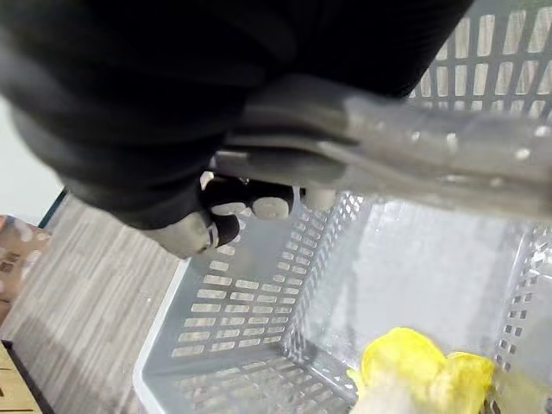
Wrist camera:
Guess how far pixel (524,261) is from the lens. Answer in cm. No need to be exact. 24 cm from the camera.
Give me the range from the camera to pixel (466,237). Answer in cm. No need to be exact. 28 cm or so.
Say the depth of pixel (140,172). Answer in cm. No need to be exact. Its depth is about 6 cm.
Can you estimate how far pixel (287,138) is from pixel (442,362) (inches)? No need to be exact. They're about 11 in apart.
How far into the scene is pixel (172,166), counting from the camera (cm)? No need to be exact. The depth is 6 cm.
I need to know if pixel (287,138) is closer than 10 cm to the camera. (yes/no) Yes.
